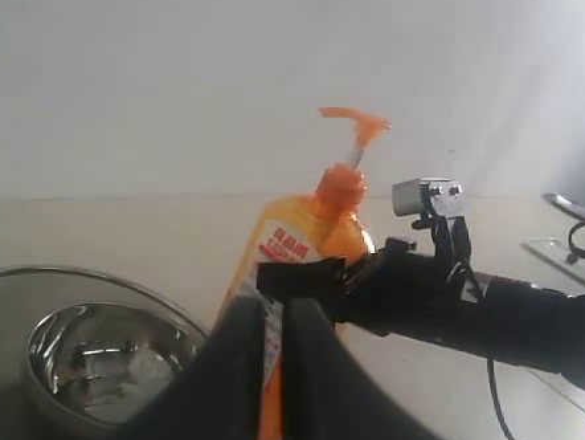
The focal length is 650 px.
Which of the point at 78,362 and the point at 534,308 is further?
the point at 78,362

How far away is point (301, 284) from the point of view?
498 millimetres

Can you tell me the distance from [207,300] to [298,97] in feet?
1.271

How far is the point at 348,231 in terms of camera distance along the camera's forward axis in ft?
1.644

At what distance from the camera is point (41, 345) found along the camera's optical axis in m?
0.468

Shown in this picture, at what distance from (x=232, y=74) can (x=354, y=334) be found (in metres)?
0.374

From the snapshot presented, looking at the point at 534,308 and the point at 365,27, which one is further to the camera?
the point at 365,27

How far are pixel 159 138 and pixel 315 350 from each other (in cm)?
78.6

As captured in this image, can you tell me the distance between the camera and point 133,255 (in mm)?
757

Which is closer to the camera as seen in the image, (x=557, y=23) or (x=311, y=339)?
(x=311, y=339)

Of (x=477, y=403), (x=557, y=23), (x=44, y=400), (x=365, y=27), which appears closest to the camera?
(x=44, y=400)

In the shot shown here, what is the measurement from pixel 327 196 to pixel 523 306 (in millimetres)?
159

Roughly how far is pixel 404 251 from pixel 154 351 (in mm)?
210

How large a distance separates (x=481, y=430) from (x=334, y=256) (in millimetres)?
336

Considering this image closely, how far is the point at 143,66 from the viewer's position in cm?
76.7

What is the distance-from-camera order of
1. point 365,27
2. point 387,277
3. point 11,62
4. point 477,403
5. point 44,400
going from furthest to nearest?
point 365,27 → point 477,403 → point 11,62 → point 387,277 → point 44,400

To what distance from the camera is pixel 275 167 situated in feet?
3.440

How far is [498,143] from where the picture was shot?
152.9 cm

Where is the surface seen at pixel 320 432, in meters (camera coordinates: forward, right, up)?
(0.073, 0.003, -0.023)

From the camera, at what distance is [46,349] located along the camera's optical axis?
470mm

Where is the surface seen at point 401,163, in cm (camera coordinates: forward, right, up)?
(130.3, 21.9, 11.3)

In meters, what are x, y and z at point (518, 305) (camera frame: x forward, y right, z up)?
(0.446, 0.152, -0.057)

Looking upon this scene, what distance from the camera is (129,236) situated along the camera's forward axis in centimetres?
79.1
